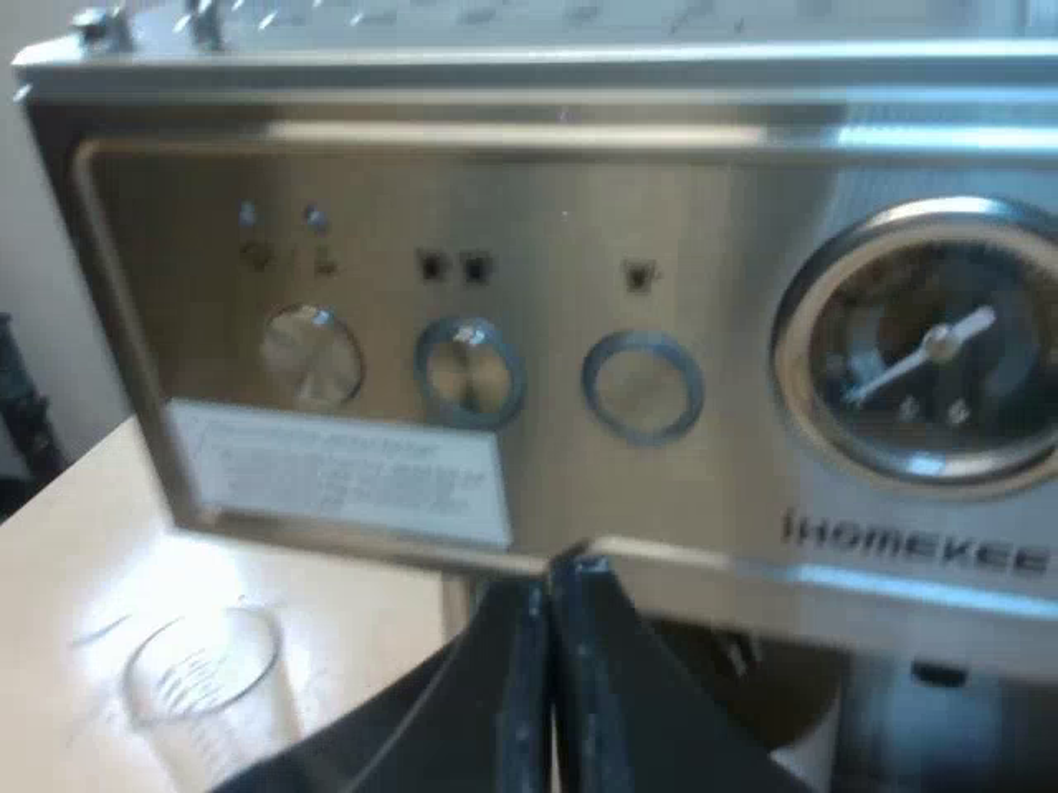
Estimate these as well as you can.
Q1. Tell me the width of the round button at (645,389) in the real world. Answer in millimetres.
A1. 20 millimetres

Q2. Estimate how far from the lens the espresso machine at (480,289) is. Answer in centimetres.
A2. 16.2 centimetres

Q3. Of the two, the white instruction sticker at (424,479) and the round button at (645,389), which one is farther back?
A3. the white instruction sticker

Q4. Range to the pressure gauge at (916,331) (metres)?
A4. 0.145 metres

